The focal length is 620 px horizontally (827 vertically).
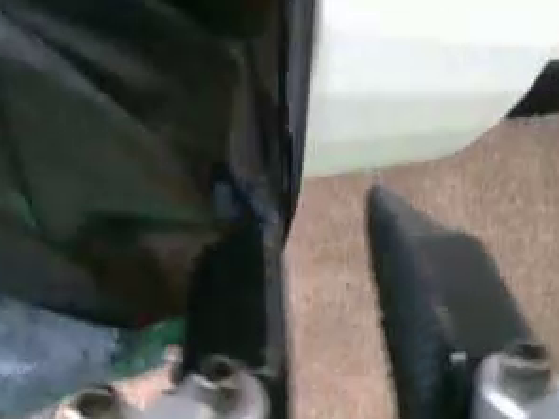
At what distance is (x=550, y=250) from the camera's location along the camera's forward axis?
1.943 ft

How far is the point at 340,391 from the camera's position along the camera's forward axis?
63.2 cm

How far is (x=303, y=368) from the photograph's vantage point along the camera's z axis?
2.175 ft

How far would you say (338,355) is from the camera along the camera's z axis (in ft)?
2.138

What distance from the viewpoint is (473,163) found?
2.205ft
